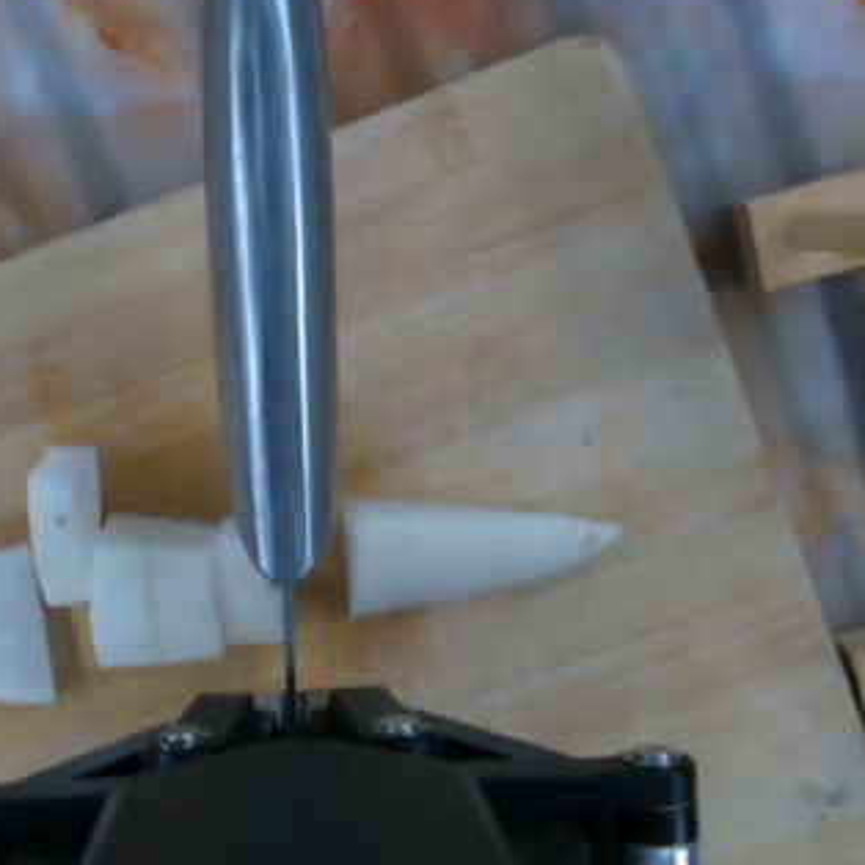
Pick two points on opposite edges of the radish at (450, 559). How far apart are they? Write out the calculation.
Actual size: about 6.0 cm
Edges: (348, 559), (588, 559)
Apparent size = 588 - 348 = 240 px
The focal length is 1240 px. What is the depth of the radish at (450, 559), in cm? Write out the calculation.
Depth = focal length * actual size / apparent size = 1240 * 6.0 / 240 = 31.0 cm
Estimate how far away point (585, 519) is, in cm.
30.1
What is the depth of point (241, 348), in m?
0.170
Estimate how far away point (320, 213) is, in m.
0.167
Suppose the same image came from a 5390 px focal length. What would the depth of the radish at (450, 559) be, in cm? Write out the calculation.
Depth = focal length * actual size / apparent size = 5390 * 6.0 / 240 = 134.8 cm
